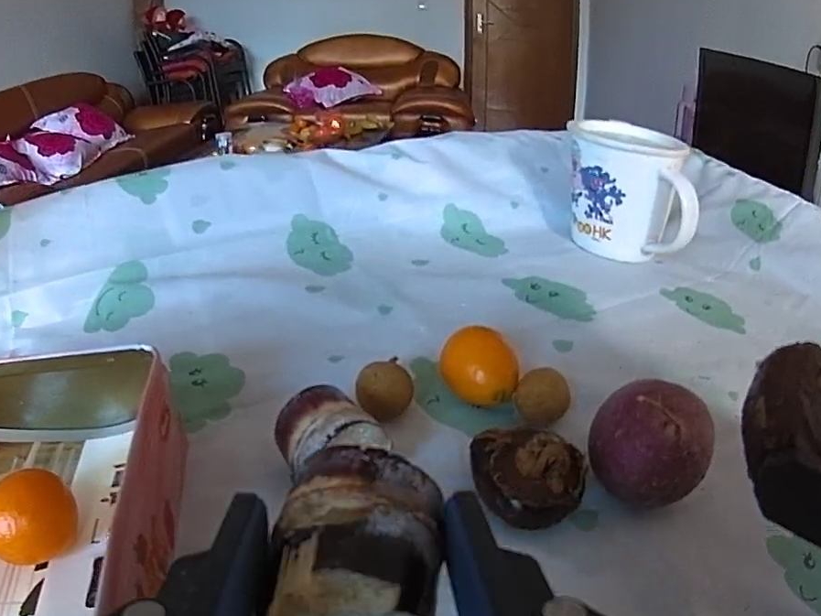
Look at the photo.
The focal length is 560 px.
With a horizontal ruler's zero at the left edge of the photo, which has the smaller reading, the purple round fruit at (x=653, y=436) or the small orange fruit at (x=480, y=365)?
The small orange fruit.
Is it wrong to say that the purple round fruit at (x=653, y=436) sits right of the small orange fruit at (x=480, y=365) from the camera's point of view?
No.
